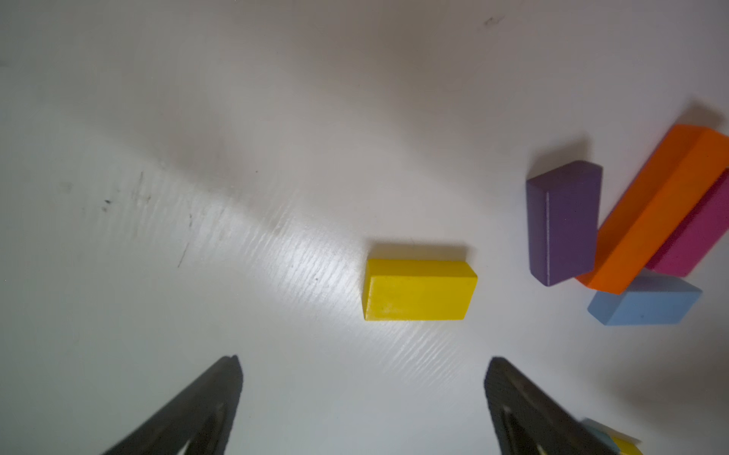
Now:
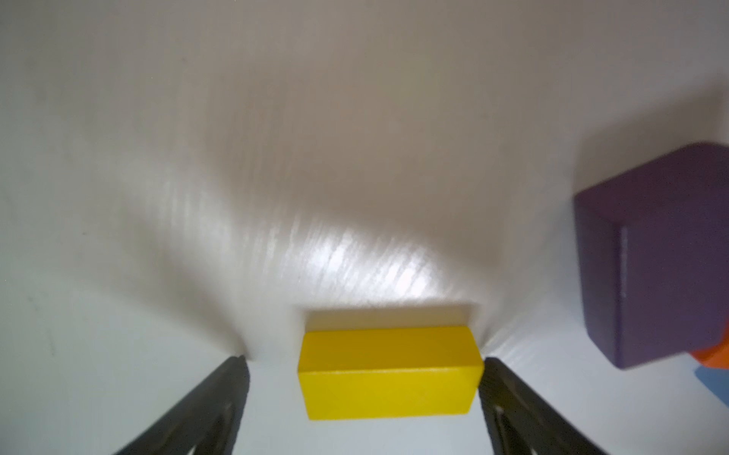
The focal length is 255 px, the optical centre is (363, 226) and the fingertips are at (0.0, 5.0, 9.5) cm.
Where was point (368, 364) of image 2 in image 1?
[412, 274]
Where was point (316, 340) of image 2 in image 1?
[377, 263]
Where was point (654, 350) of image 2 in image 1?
[563, 274]
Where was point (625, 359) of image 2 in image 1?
[549, 280]
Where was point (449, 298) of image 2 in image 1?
[457, 240]
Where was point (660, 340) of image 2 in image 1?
[565, 265]
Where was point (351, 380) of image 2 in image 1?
[400, 284]
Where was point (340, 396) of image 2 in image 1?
[392, 297]
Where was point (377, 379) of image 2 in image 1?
[416, 284]
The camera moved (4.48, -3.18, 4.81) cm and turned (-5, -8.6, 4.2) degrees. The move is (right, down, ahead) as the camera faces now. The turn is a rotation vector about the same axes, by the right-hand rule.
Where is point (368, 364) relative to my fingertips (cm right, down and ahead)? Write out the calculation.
Match in image 1: (412, 274)
Lens distortion: small
With the camera's turn undone = (412, 274) rotated by (5, 8.6, -4.2) degrees = (455, 248)
Disparity in y = 248 - 364 = -116 px
Pixels from centre = 248 - 226 = 22 px
Depth = (focal length · move down - pixels from centre · move ahead) / disparity = (255 · (-3.18) - 22 · 4.81) / (-116) = (-810.9 - 105.82) / (-116) = -916.72 / (-116) = 7.9 cm
Right of the camera ≈ 0.1 cm
Down from the camera ≈ 4.0 cm
Offset = (right, down, depth) - fingertips = (0.1, 4.0, 7.9) - (0.0, 5.0, 9.5) = (0.1, -1.0, -1.6) cm
Between the fingers? maybe
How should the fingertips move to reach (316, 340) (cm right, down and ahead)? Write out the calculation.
Match in image 1: (377, 263)
Lens distortion: small
With the camera's turn undone = (377, 263) rotated by (5, 8.6, -4.2) degrees = (418, 238)
Disparity in x = 418 - 316 = 102 px
Pixels from centre = 418 - 363 = 55 px
Depth = (focal length · move right - pixels from centre · move ahead) / disparity = (255 · 4.48 - 55 · 4.81) / 102 = (1142.4 - 264.55) / 102 = 877.85 / 102 = 8.6 cm
Right of the camera ≈ -1.6 cm
Down from the camera ≈ 3.6 cm
Offset = (right, down, depth) - fingertips = (-1.6, 3.6, 8.6) - (0.0, 5.0, 9.5) = (-1.6, -1.4, -0.9) cm
Between the fingers? maybe
